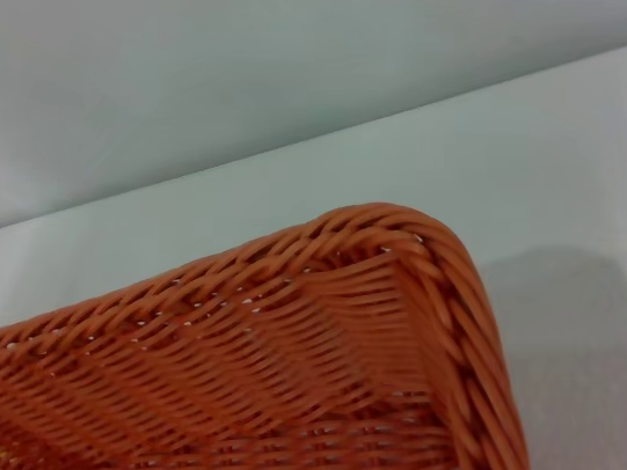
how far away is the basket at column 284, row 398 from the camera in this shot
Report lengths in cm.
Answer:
I'd estimate 30 cm.
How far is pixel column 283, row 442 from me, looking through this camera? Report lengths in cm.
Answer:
30 cm.
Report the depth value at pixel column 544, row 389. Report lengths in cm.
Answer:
I'd estimate 26 cm.
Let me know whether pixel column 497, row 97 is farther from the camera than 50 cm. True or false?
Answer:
false
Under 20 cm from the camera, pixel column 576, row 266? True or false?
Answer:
false
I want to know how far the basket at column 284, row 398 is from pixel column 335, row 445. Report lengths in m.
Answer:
About 0.03 m.
